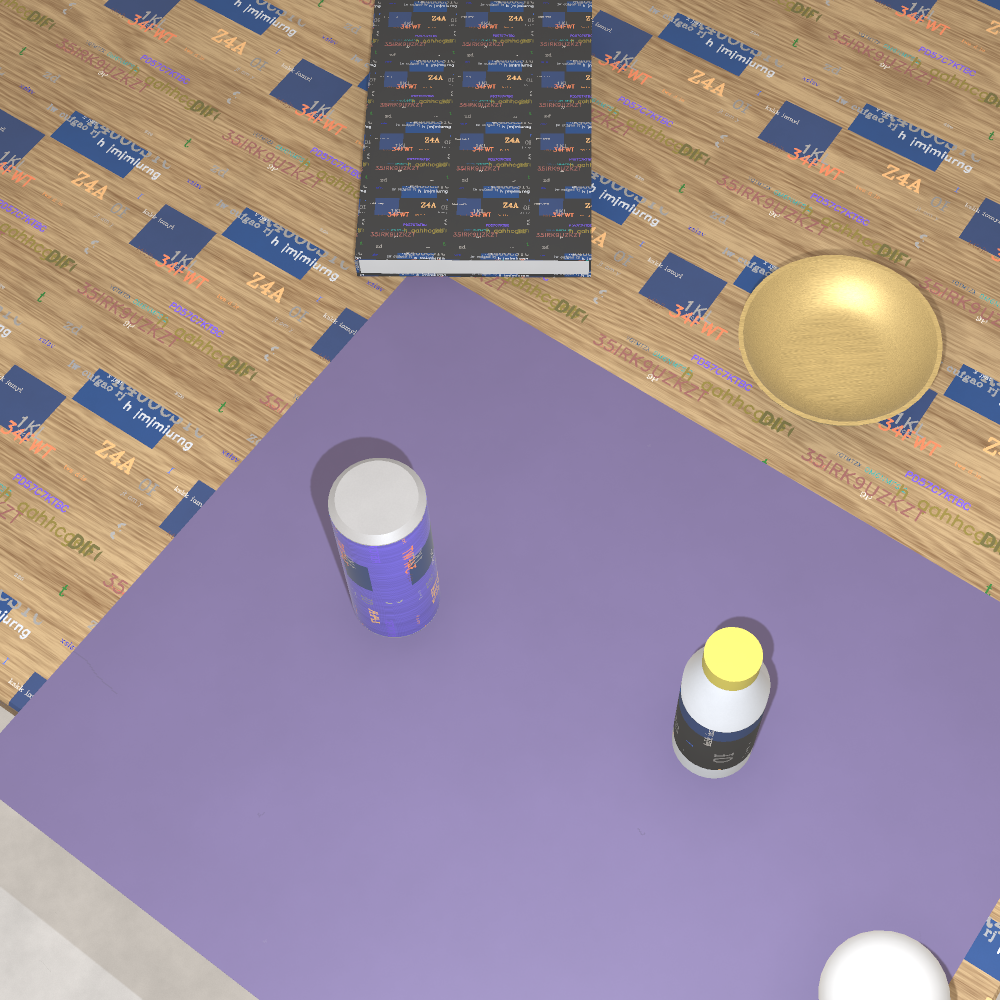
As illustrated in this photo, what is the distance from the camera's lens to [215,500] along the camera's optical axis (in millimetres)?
1062

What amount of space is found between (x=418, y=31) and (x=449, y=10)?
0.029 m

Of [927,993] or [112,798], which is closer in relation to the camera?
[927,993]

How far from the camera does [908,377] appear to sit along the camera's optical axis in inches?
42.33

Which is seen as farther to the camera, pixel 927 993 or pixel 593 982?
pixel 593 982

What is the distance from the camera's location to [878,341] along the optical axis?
1098 millimetres

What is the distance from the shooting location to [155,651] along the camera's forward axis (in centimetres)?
101.6

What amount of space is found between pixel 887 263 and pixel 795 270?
0.074 m

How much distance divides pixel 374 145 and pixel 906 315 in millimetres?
375

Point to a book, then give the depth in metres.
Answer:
(478, 140), 1.162 metres

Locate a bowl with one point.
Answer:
(840,340)

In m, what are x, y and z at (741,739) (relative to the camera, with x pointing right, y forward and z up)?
(0.130, 0.917, -0.129)

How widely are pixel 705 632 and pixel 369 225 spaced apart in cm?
35.6

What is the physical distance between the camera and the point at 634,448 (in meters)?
1.070

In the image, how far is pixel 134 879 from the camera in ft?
3.125

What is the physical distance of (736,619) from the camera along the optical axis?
101.5 centimetres

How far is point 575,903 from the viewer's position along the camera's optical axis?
3.082 ft

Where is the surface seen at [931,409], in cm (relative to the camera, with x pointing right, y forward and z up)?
(27.4, 107.8, 5.7)

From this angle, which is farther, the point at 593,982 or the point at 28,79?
the point at 28,79
